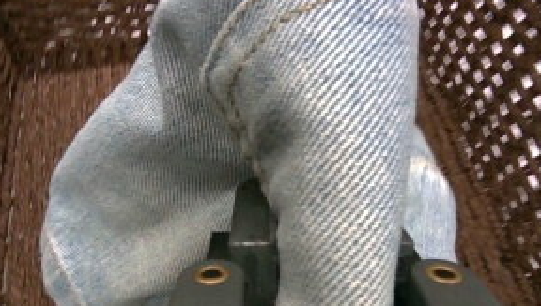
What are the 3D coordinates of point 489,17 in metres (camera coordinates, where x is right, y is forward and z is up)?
(0.106, 0.202, 0.065)

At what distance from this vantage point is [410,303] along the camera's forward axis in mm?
70

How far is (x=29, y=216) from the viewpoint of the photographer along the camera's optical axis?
202 mm

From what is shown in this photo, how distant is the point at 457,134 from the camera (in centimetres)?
23.4

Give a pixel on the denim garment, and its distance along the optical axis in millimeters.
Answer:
(322, 96), 70 millimeters

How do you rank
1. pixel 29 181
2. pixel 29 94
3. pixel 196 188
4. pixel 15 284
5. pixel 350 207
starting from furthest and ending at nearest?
pixel 29 94, pixel 29 181, pixel 15 284, pixel 196 188, pixel 350 207

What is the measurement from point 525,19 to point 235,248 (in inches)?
6.78

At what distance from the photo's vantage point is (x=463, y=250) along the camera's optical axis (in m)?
0.199

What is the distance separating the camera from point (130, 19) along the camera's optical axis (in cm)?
25.4

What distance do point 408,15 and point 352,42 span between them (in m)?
0.012

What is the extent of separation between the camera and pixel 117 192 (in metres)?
0.115

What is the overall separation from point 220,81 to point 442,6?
19.9 centimetres

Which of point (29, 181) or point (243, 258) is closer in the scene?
point (243, 258)

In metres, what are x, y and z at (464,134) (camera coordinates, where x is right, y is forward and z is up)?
(0.109, 0.229, 0.010)

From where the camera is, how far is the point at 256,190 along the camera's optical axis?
9.6cm

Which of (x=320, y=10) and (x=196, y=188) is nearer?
(x=320, y=10)

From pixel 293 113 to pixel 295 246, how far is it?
0.078 ft

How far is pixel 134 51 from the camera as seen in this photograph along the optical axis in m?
0.263
